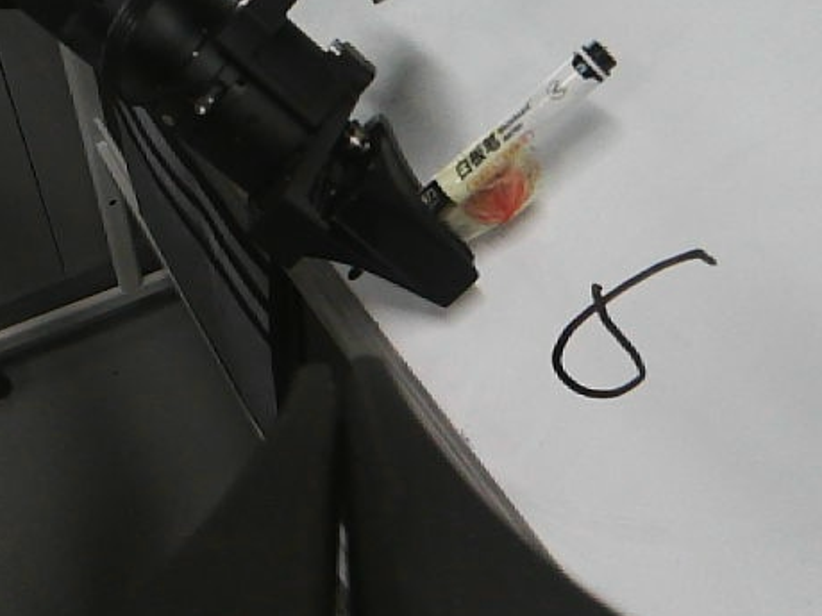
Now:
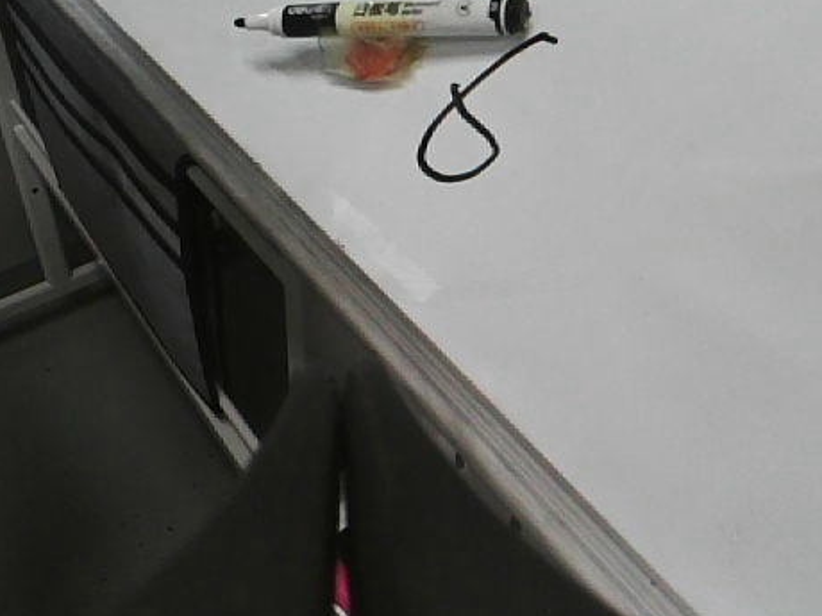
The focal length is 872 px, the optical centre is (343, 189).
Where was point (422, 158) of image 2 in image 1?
[558, 360]
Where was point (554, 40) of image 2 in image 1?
[712, 260]
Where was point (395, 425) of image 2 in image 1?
on the gripper
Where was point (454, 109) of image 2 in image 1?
[595, 314]
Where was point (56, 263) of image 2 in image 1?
[128, 270]
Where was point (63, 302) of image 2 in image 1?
[132, 306]
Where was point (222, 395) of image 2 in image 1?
hidden
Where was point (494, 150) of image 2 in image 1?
[639, 372]
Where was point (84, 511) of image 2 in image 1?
[145, 522]
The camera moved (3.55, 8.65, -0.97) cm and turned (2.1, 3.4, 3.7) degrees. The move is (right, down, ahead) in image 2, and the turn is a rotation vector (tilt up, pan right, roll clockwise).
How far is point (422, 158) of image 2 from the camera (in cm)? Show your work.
In image 1: (558, 360)
Lens distortion: small
Without the rotation = (558, 360) rotated by (-2.1, -3.4, -3.7) degrees = (517, 378)
Disparity in y = 378 - 158 = 220 px
Pixels from centre = 378 - 189 = 189 px
Depth = (focal length * move down - pixels from centre * move ahead) / disparity = (872 * 8.65 - 189 * (-0.97)) / 220 = (7542.8 - (-183.33)) / 220 = 7726.13 / 220 = 35.1 cm
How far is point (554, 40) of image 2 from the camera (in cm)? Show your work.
In image 1: (712, 260)
Lens distortion: small
Without the rotation = (712, 260) rotated by (-2.1, -3.4, -3.7) degrees = (658, 268)
Disparity in y = 268 - 40 = 228 px
Pixels from centre = 268 - 189 = 79 px
Depth = (focal length * move down - pixels from centre * move ahead) / disparity = (872 * 8.65 - 79 * (-0.97)) / 228 = (7542.8 - (-76.63)) / 228 = 7619.43 / 228 = 33.4 cm
